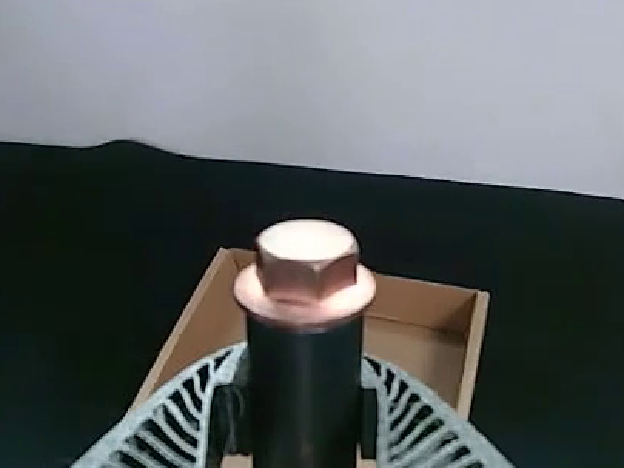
Operator: Which would the camera see as farther away: the dark sleeve at [298, 354] or the point at [325, 159]?
Robot: point at [325, 159]
Operator: Measure how far the dark sleeve at [298, 354] and the point at [389, 422] are from each other. [m] Round it. Just the number.
Robot: 0.02
Operator: The point at [319, 297] is how far from the camera (m)? Round it. Just the number.
Robot: 0.11
Operator: Is the camera more than 0.21 m away from the point at [304, 200]?
Robot: yes
